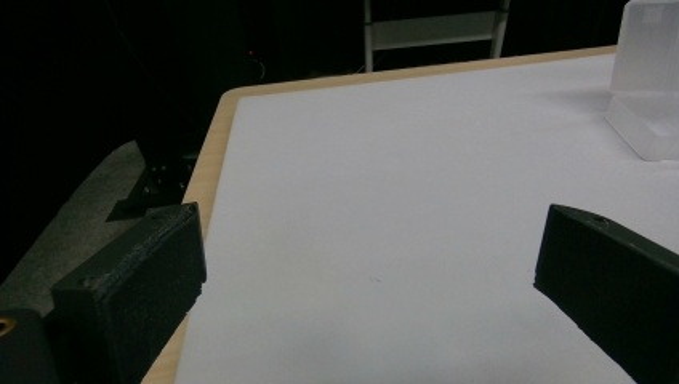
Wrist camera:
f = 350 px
pixel 554,202 distance to camera - 220 mm
depth of pixel 136,285 - 63 mm
pixel 441,101 z distance from camera - 350 mm
distance from pixel 554,202 to pixel 375,26 - 1795 mm
